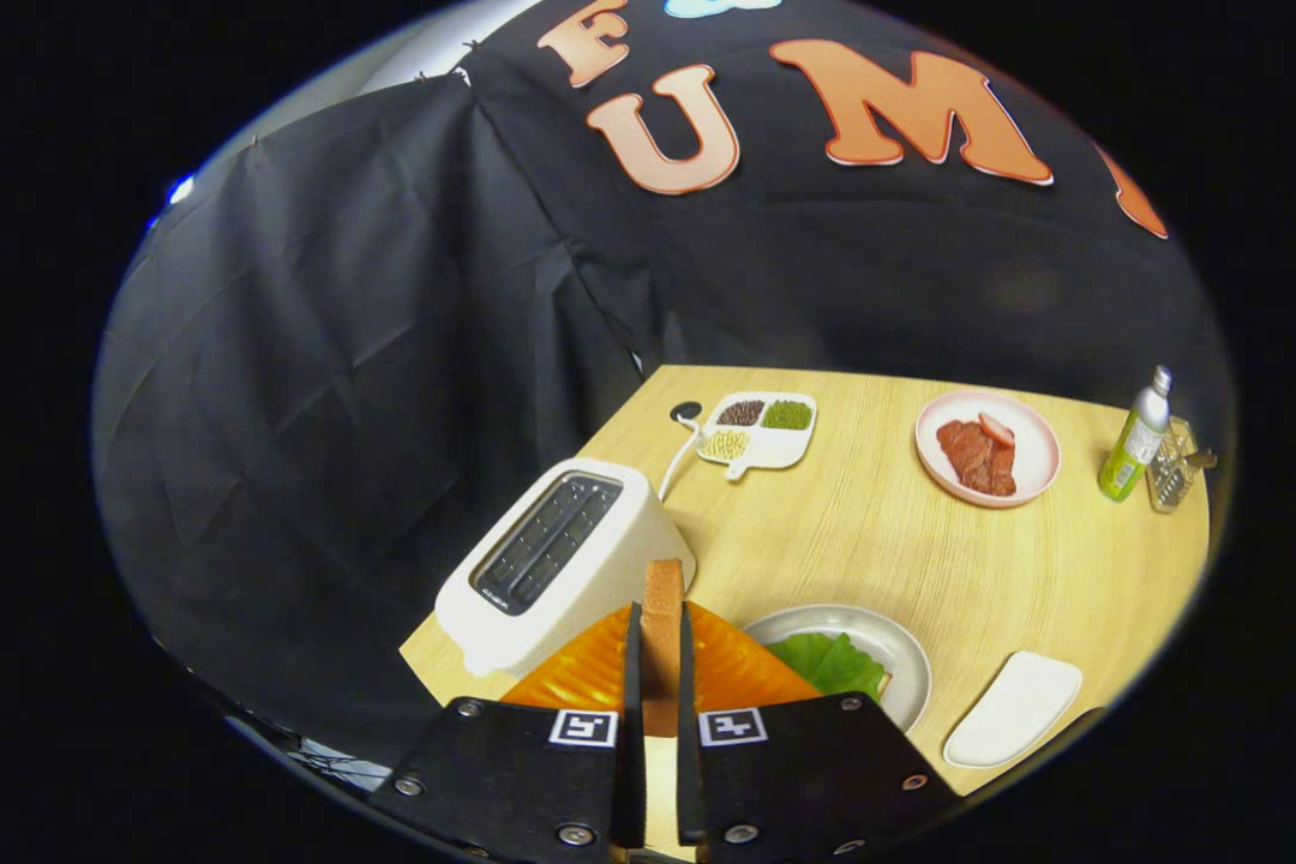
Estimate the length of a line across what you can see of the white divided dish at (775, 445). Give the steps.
True size: about 15.6 cm
Edge pixels: (700, 436), (811, 436)
Apparent size = 811 - 700 = 111 px
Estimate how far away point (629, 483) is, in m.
0.30
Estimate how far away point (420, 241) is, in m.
0.64
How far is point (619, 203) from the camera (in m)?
0.71
